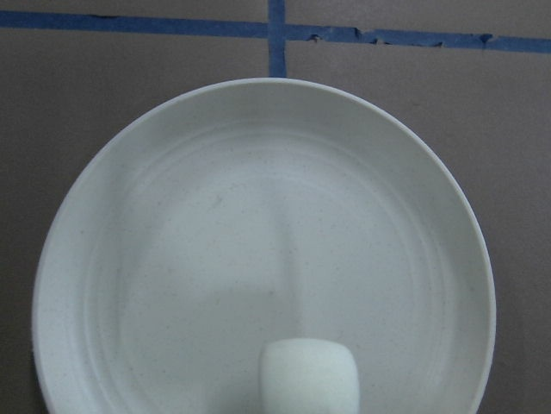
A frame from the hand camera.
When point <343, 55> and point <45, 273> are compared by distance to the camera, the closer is point <45, 273>.
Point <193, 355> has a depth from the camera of 189 mm.
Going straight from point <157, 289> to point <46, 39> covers 149 mm.
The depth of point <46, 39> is 216 mm.
